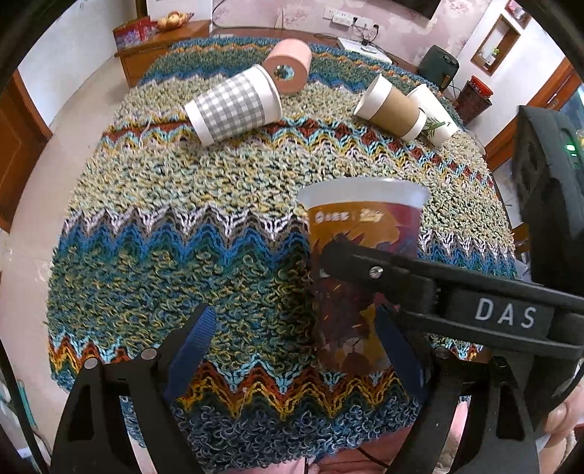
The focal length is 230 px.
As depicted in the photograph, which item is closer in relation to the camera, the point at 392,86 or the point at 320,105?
the point at 392,86

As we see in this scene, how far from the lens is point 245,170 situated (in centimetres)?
21.5

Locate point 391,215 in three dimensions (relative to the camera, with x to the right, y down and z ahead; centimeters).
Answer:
(5.4, -1.2, 11.7)

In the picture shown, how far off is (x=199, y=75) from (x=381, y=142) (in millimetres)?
295

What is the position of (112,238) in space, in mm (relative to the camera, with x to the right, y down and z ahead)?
(-173, 0, 171)

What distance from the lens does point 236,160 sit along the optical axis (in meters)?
0.22

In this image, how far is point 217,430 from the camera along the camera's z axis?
127 mm

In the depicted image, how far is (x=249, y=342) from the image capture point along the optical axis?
15.9 centimetres

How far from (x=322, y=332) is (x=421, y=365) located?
0.08 metres

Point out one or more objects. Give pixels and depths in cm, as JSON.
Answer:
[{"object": "pink tissue roll", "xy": [289, 66], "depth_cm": 23.3}, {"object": "brown-sleeved paper cup", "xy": [392, 108], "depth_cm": 22.7}, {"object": "grey checked paper cup", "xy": [233, 105], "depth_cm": 18.1}, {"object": "white leaf-print cup", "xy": [435, 116], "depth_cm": 24.4}, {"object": "woven cloth", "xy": [181, 227], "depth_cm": 18.6}]

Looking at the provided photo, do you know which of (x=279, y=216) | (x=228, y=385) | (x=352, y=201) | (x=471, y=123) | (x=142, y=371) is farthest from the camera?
(x=471, y=123)

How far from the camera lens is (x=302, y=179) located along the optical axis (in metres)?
0.22

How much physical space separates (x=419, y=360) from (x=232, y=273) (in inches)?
5.77

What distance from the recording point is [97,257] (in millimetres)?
161

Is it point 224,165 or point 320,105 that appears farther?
point 320,105

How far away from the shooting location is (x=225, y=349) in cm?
15.6

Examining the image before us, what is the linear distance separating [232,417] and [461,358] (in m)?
0.24

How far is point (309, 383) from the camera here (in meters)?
0.16
